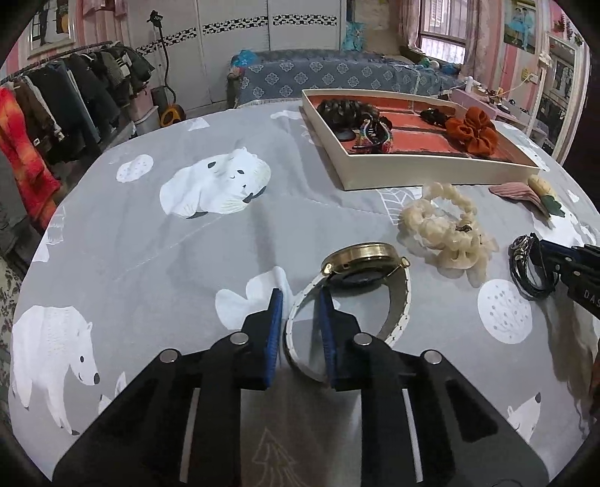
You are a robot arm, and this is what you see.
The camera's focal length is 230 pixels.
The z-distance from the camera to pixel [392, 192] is 19.1 cm.
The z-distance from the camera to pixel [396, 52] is 243.4 cm.
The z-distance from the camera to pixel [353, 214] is 17.5 cm.
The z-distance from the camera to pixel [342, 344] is 7.7 cm.
